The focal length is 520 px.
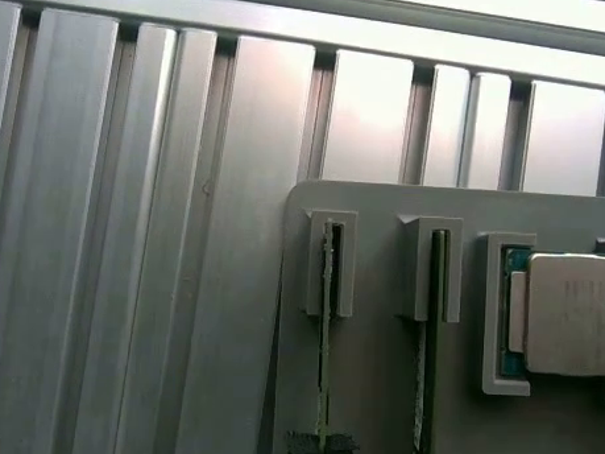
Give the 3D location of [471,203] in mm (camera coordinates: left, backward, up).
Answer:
(-64, -199, 9)

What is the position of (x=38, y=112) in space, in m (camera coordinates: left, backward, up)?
(0.105, -0.207, 0.045)

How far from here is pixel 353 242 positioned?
177 millimetres

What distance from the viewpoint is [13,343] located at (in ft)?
0.65

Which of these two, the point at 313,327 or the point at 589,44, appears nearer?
the point at 313,327

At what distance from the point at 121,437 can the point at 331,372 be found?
0.282 feet

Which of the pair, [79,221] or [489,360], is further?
[79,221]

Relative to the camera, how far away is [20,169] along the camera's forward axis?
20.5cm

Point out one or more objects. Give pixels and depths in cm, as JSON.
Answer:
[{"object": "ram", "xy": [326, 316], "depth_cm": 16.7}, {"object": "grey holder", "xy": [382, 370], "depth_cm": 19.0}, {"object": "square silver processor chip", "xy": [574, 313], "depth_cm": 18.1}]

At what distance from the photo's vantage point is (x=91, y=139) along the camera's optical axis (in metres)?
0.21

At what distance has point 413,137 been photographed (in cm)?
21.3

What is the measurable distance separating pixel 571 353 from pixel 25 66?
0.23 metres

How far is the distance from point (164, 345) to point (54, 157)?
0.282 feet

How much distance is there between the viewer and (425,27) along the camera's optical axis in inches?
8.53

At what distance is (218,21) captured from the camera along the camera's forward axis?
8.34 inches

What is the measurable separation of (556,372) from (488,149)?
0.09m

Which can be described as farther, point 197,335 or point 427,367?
point 197,335

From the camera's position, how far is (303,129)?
0.21 metres
